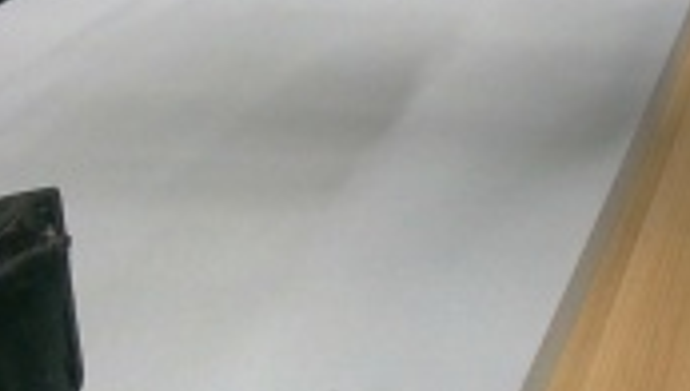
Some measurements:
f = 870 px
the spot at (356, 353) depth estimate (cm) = 28.4
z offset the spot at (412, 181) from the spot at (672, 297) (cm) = 6.7
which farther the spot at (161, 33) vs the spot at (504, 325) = spot at (161, 33)
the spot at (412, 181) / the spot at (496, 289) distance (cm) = 8.0
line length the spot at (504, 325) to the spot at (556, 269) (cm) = 3.2
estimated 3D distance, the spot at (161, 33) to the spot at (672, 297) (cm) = 38.1
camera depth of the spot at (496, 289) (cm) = 29.5
